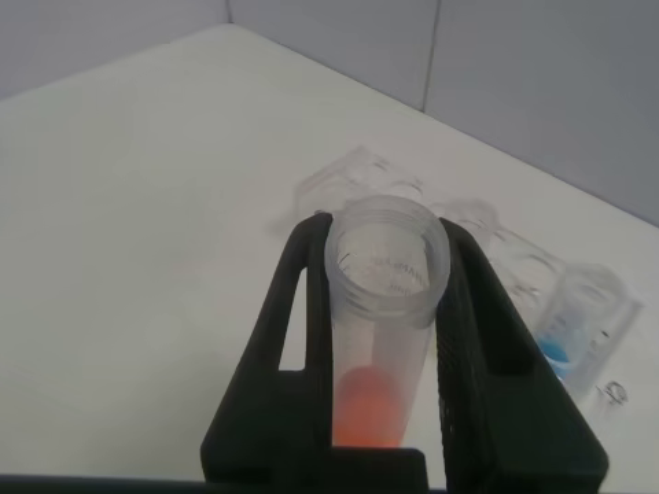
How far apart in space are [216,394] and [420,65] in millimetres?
411

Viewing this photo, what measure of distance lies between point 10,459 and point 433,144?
0.461m

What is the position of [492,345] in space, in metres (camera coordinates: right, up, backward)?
(0.032, -0.019, -0.085)

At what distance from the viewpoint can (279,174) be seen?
47.0cm

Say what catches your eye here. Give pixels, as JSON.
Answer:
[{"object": "red tube", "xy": [371, 402]}]

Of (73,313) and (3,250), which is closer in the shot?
(73,313)

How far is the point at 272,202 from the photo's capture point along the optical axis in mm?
442

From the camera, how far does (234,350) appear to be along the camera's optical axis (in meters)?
0.334

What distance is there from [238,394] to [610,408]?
315 millimetres

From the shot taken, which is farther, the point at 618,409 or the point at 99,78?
the point at 99,78

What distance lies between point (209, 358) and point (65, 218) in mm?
222

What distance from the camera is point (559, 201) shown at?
1.433 feet

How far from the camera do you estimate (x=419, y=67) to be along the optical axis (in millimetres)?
511

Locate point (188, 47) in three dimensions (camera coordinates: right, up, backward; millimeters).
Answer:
(-209, 298, -672)

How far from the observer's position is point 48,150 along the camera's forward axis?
1.661 feet

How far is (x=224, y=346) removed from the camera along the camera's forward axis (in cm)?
33.6

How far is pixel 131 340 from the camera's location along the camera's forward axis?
341 millimetres

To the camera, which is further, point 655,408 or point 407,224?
point 655,408
